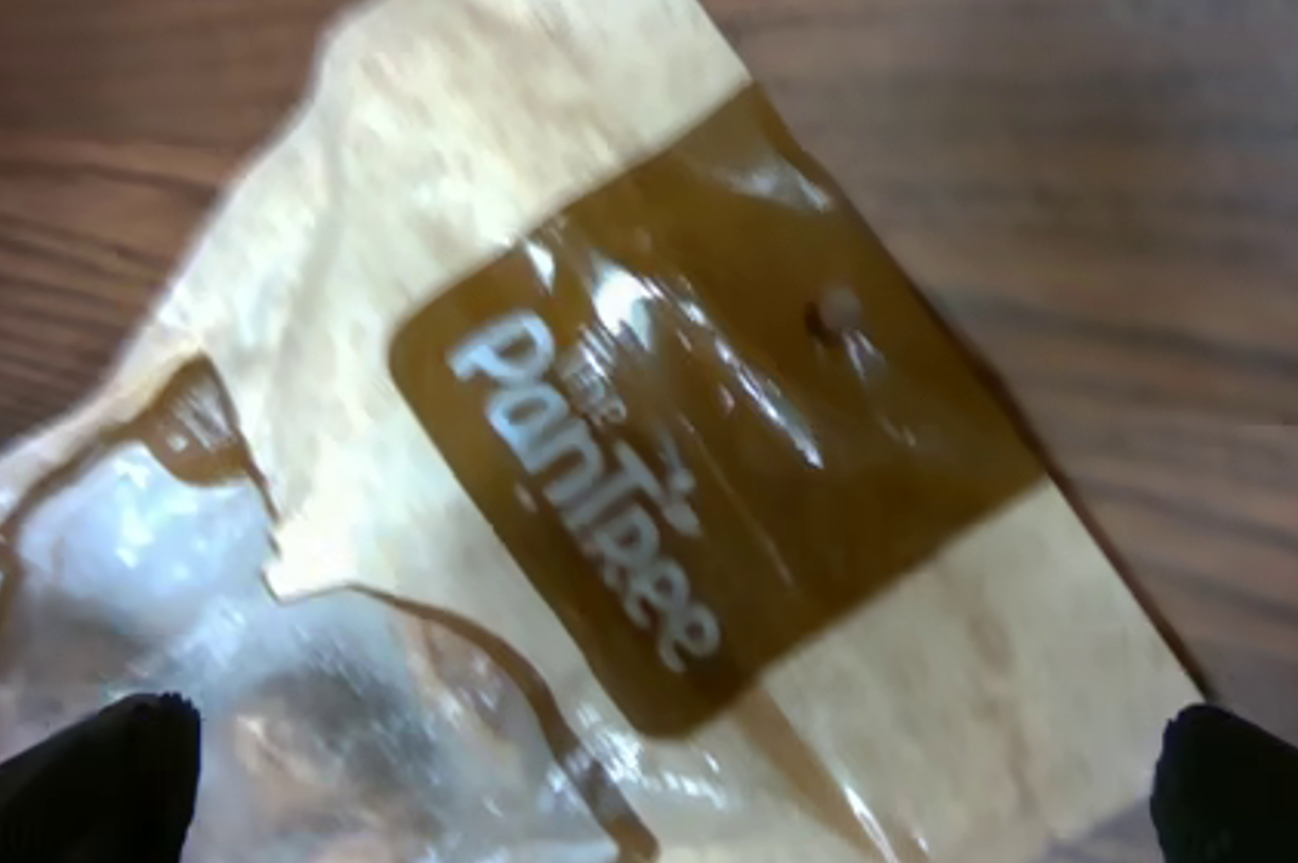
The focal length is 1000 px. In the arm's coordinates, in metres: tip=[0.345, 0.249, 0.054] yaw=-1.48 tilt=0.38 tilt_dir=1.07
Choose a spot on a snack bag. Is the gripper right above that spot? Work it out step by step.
Snack bag: pixel (383, 297)
Where the gripper would land: (803, 542)
Offset right in the image ≈ -0.066 m
Offset up in the image ≈ 0.034 m
Image right, in the arm's axes = (cos(yaw), sin(yaw)) = (cos(-1.48), sin(-1.48)) = (0.091, -0.996)
Image up, in the arm's axes = (-sin(yaw), cos(yaw)) = (0.996, 0.091)
Move = offset right × image right + offset up × image up = -0.066 × (0.091, -0.996) + 0.034 × (0.996, 0.091) = (0.028, 0.069) m
Target = tip + move = (0.345, 0.249) + (0.028, 0.069) = (0.373, 0.318) m
Distance to move = √(0.028² + 0.069²) = 0.074 m
Lined up (within 0.02 m)? 0.074 ≥ 0.02, so no
